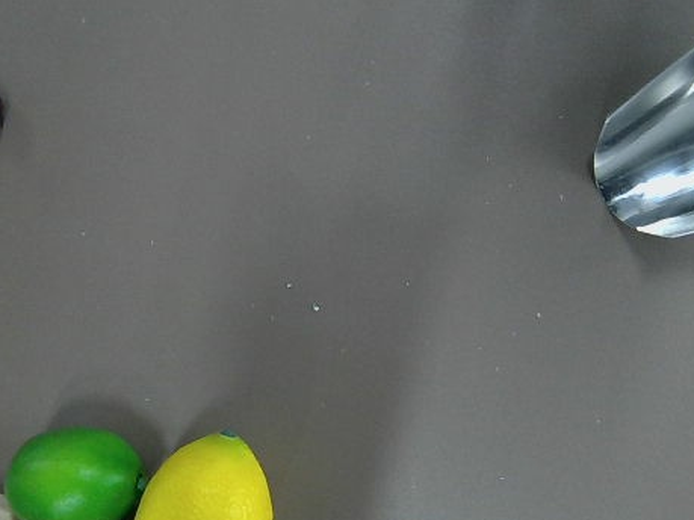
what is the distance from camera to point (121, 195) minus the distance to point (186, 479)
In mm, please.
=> Approximately 68mm
